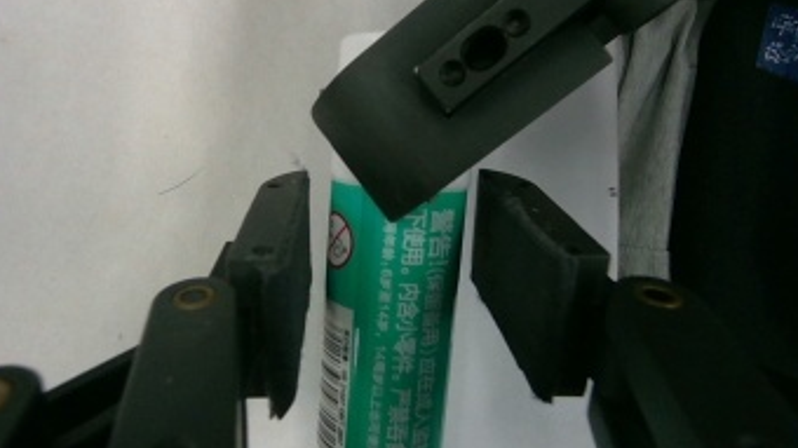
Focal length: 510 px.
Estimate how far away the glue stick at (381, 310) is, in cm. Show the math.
Real size: about 2.2 cm
Opposite edges: (327, 305), (451, 317)
Apparent size = sqrt((451 - 327)^2 + (317 - 305)^2) = 125 px
Distance = focal length * real size / apparent size = 510 * 2.2 / 125 = 9.0 cm
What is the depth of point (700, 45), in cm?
30.0
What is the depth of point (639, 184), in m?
0.28
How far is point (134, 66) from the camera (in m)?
0.15
